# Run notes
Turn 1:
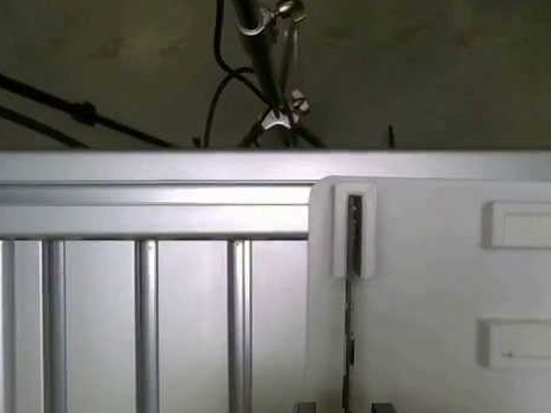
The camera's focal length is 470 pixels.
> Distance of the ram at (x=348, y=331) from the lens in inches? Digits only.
7.2
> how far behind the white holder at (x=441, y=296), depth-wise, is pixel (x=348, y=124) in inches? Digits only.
33.7
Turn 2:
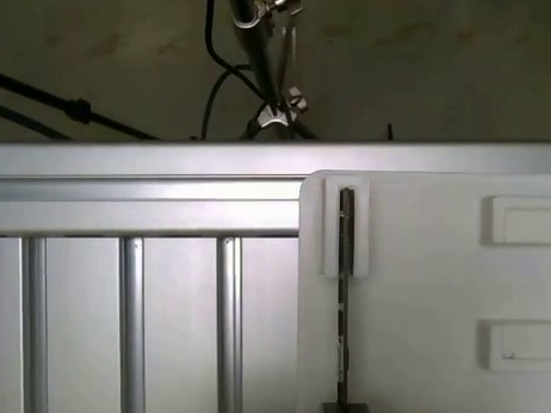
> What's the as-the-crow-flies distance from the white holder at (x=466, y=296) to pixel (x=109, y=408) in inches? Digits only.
5.9
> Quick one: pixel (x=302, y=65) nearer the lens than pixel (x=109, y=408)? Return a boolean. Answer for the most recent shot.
False
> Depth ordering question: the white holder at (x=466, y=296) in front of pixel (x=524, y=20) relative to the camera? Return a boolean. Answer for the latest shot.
True
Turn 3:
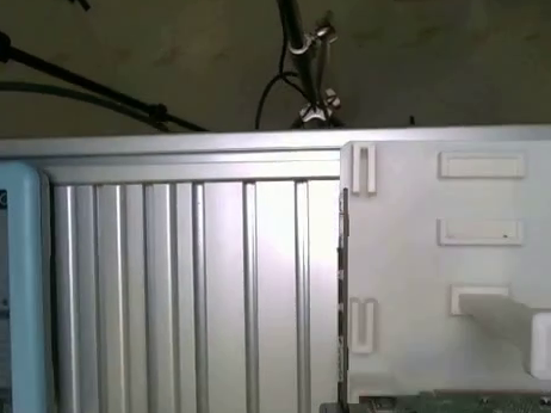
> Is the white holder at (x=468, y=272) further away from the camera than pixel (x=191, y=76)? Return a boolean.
False
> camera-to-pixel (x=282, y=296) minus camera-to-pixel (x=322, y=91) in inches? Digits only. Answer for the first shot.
-33.7
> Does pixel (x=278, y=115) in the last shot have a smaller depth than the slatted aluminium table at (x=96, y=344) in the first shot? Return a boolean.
False
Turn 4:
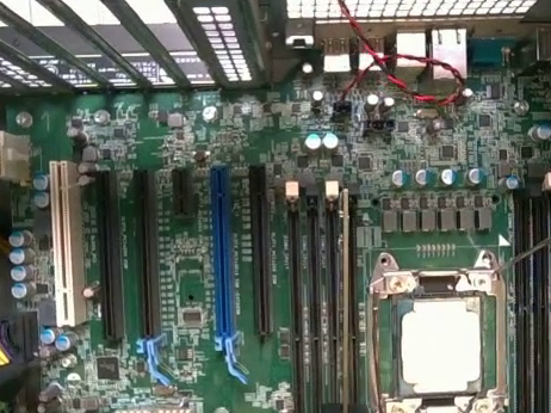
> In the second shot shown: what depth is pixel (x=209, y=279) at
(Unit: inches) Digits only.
7.5
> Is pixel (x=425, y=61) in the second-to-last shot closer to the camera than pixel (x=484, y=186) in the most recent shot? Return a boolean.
False
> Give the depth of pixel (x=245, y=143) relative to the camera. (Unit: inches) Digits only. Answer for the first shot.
29.1
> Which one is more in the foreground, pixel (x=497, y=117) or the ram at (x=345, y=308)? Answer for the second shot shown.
ram at (x=345, y=308)
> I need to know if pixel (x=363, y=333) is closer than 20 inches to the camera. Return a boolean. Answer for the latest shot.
True
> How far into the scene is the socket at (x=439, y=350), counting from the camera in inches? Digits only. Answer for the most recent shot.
9.6
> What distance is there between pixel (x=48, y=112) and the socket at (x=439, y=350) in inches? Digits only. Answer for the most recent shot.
9.8
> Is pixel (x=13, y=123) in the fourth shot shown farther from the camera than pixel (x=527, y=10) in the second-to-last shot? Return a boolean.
False
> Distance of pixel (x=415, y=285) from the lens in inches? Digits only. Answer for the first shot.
7.2
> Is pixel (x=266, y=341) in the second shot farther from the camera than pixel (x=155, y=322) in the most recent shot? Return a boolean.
False
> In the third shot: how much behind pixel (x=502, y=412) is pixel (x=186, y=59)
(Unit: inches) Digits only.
39.7
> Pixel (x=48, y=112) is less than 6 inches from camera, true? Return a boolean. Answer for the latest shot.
False
